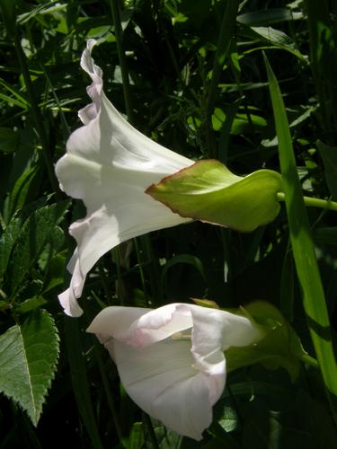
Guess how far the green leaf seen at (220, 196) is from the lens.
~0.229 m
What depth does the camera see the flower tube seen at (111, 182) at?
~0.232 m
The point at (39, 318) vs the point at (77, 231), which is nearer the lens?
the point at (77, 231)
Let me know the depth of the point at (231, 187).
~0.229 m
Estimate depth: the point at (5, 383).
~0.241 m
